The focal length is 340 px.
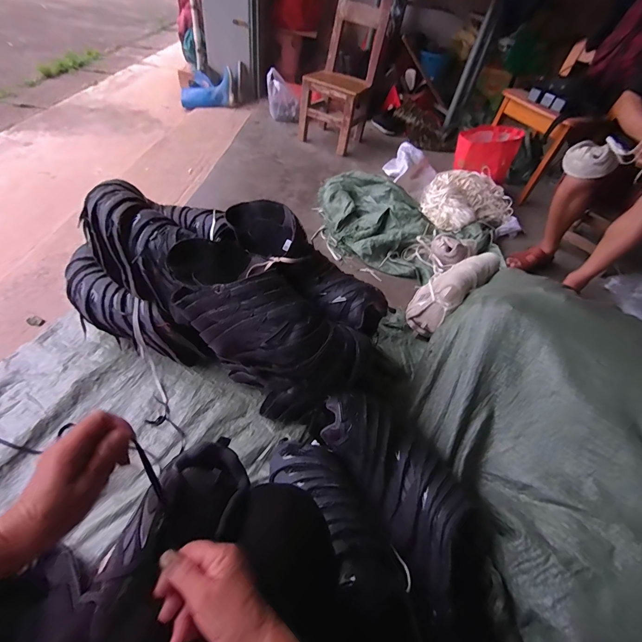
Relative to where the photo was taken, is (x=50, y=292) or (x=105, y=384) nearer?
(x=105, y=384)

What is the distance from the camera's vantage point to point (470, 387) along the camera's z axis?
87.1cm

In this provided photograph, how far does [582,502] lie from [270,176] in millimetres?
1772

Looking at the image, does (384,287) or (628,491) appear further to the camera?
(384,287)

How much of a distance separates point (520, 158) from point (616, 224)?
124.2cm

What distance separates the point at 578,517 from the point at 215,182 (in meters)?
1.792

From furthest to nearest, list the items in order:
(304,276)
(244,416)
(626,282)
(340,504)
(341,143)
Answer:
1. (341,143)
2. (626,282)
3. (244,416)
4. (304,276)
5. (340,504)

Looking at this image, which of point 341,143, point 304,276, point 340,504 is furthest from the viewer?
point 341,143

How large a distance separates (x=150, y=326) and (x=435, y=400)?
29.59 inches

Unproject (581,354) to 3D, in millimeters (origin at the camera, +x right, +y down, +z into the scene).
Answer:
(614, 78, 810)

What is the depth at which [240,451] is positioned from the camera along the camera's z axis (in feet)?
2.757

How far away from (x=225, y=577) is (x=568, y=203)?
1.543 m

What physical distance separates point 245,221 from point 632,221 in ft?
4.144

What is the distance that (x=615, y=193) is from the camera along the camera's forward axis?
1.281 meters

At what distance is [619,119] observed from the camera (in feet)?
4.214

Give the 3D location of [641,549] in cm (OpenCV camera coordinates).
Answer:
(62.0, 44.2, 66.4)

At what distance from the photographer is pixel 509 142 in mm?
1729

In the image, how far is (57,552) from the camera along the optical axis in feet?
2.151

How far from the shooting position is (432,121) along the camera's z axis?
2.355 metres

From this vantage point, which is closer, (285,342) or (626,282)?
(285,342)

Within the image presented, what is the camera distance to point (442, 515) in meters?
0.683

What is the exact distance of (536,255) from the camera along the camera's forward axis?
1.493 meters

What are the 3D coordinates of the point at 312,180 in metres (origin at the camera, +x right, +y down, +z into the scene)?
(-0.043, -0.740, 1.811)
